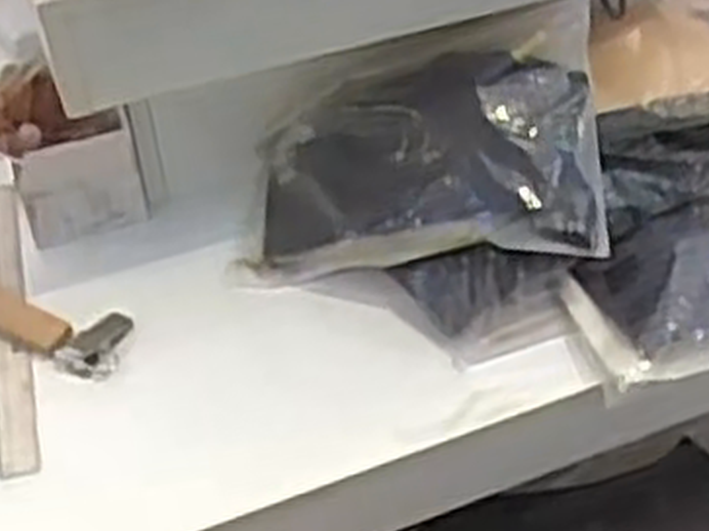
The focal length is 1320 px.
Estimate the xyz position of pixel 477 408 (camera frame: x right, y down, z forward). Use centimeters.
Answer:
(9.3, 10.8, 99.1)

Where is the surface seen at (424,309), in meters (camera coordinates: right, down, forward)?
(0.055, 0.034, 1.032)

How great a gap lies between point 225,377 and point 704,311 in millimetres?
371

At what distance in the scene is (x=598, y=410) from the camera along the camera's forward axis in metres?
1.012

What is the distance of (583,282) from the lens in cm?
101.9

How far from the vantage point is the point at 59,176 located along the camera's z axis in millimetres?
1068

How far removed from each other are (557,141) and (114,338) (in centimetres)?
37.4

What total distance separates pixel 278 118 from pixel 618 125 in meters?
0.289

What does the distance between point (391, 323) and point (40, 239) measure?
0.297 m

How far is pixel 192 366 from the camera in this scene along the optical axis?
1.038 meters

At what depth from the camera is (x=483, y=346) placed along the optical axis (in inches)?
40.30

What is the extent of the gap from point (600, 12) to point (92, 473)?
1.698 feet

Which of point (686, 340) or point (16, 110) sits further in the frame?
point (16, 110)

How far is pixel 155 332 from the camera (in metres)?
1.056

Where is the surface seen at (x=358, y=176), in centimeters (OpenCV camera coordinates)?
(0.4, -6.9, 103.2)

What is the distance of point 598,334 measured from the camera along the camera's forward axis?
998mm

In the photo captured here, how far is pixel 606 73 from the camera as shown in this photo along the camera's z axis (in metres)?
1.017

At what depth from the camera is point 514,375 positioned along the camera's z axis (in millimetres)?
1008

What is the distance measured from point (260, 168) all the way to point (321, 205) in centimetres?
12.5

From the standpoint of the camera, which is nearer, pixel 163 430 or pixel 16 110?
pixel 163 430
